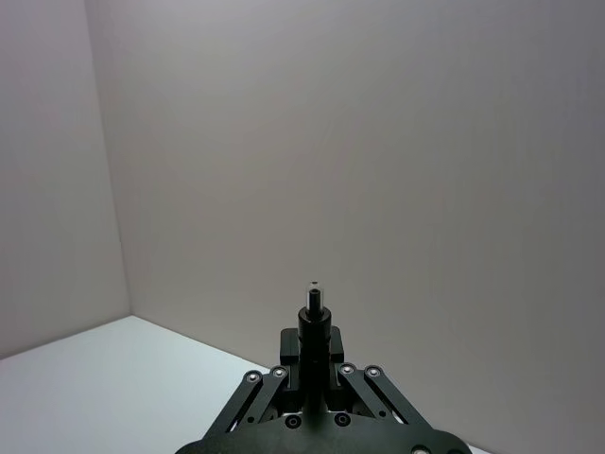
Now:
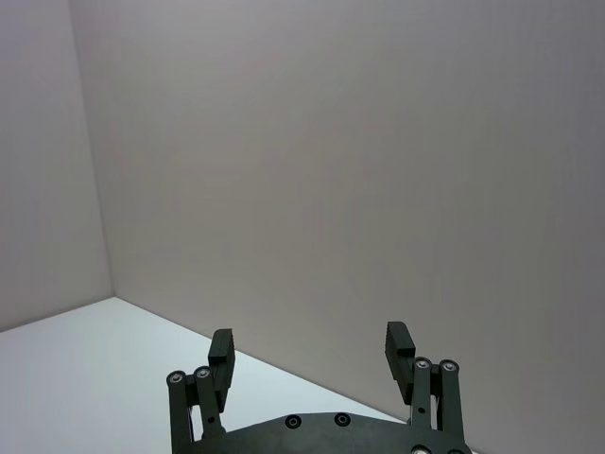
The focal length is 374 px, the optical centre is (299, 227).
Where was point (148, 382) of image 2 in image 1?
[168, 392]
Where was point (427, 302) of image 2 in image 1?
[423, 307]
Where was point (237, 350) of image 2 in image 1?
[250, 361]
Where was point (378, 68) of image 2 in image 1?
[370, 101]
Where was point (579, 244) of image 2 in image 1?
[552, 250]
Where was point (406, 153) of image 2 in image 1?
[397, 174]
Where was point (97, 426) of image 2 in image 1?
[124, 432]
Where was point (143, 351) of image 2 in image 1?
[161, 364]
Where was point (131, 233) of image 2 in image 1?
[148, 254]
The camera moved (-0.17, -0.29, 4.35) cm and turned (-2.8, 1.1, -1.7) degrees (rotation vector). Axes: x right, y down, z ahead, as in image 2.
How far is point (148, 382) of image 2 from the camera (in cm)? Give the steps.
Same point in image 1: (168, 392)
Lens distortion: small
Without the rotation = (168, 392) rotated by (2.8, -1.1, 1.7) degrees = (158, 368)
Shift in y = 368 - 382 = -14 px
Pixels from centre = 368 - 227 = 141 px
Depth = (focal length · move down - pixels from centre · move ahead) / shift = (374 · (-0.29) - 141 · 4.35) / (-14) = (-108.46 - 613.35) / (-14) = -721.81 / (-14) = 51.6 cm
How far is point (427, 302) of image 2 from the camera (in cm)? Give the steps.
Same point in image 1: (423, 307)
Lens distortion: small
Without the rotation = (423, 307) rotated by (2.8, -1.1, 1.7) degrees = (412, 291)
Shift in x = 412 - 427 = -15 px
Pixels from centre = 412 - 299 = 113 px
Depth = (focal length · move right - pixels from centre · move ahead) / shift = (374 · (-0.17) - 113 · 4.35) / (-15) = (-63.58 - 491.55) / (-15) = -555.13 / (-15) = 37.0 cm
